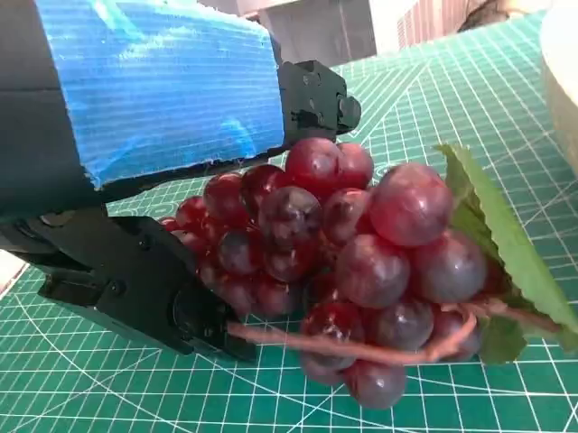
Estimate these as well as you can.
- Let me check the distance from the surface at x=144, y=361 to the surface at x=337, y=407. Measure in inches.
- 3.2in.
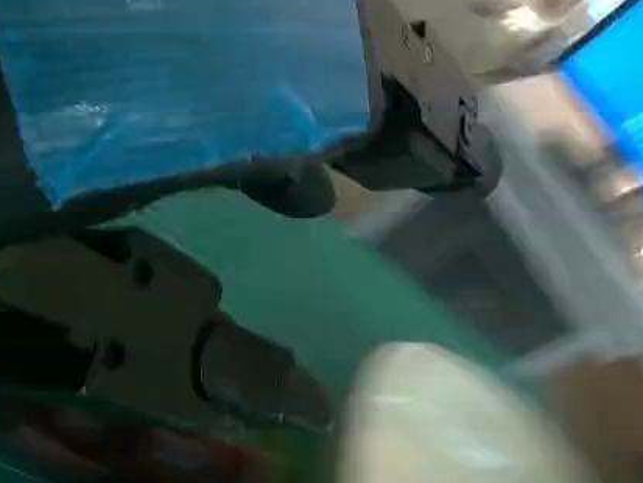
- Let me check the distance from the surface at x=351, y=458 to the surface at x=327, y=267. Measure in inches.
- 7.9in.
